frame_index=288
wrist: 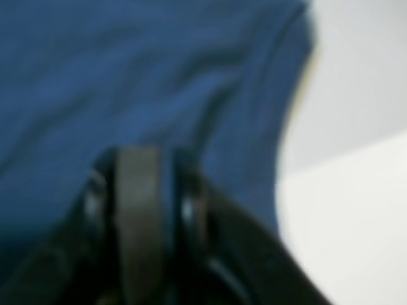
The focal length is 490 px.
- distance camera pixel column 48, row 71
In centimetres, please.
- 23.3 centimeters
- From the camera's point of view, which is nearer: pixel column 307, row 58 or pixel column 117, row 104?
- Pixel column 117, row 104
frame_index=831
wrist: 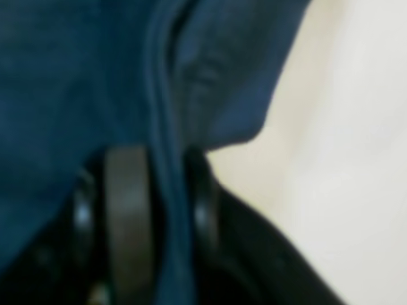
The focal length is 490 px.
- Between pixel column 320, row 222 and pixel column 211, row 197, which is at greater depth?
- Pixel column 320, row 222
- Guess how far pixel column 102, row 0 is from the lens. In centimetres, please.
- 13.0 centimeters
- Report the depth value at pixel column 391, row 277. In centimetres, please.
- 19.0 centimeters
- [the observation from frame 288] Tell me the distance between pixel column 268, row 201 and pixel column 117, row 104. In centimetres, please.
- 8.9 centimeters
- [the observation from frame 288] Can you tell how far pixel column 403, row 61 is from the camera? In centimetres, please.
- 30.2 centimeters
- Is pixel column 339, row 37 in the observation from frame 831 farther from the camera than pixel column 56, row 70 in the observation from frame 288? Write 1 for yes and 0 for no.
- 0
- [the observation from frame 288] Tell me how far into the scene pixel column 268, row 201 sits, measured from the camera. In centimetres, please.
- 24.9 centimeters
